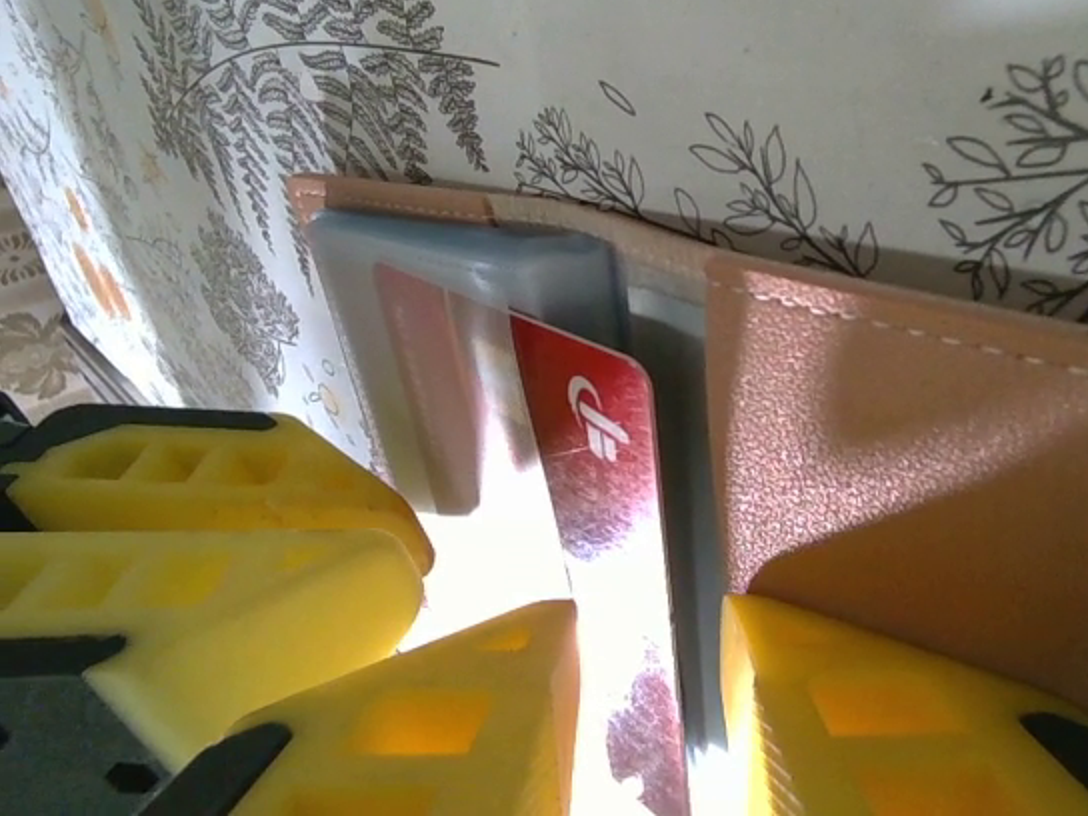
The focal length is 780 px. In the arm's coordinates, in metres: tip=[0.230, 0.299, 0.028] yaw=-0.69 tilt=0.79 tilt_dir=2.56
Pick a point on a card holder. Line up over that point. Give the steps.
Card holder: pixel (1029, 497)
Going straight down, the gripper lands at: (679, 609)
Error right in the image ~ 0.032 m
Error up in the image ~ 0.033 m
Image right, in the arm's axes = (cos(yaw), sin(yaw)) = (cos(-0.69), sin(-0.69)) = (0.771, -0.637)
Image up, in the arm's axes = (-sin(yaw), cos(yaw)) = (0.637, 0.771)
Move = error right * image right + error up * image up = 0.032 * (0.771, -0.637) + 0.033 * (0.637, 0.771) = (0.046, 0.005) m
Goal = tip + move = (0.230, 0.299) + (0.046, 0.005) = (0.276, 0.304) m
Length of the move = sqrt(0.046**2 + 0.005**2) = 0.046 m
Lined up before moving (within 0.02 m)? 0.046 >= 0.02, so no
